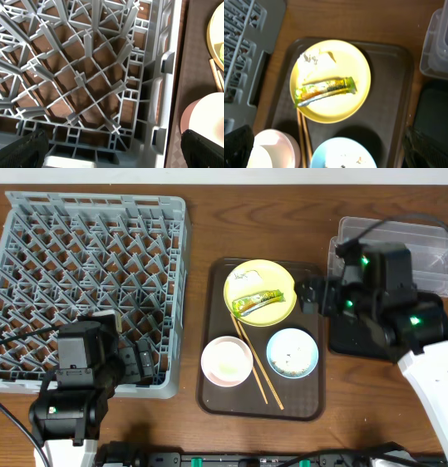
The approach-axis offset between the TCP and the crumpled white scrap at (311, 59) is 0.276 metres.
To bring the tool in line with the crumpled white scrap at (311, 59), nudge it left.
